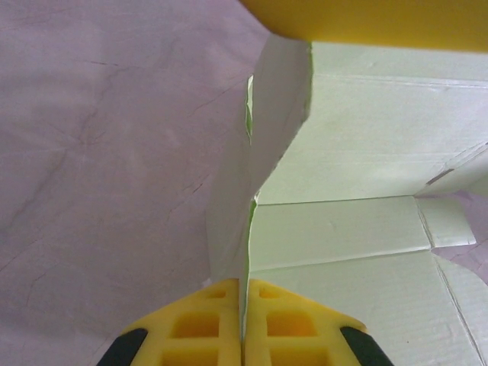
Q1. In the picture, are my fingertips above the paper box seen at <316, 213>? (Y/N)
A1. N.

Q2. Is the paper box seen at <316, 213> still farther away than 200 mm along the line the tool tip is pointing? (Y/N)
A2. N.

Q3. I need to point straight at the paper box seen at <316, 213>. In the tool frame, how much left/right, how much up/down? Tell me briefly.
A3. Move 48 mm right and 29 mm down.

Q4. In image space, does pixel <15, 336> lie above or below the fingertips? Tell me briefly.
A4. Pixel <15, 336> appears below the fingertips in the 2D image.

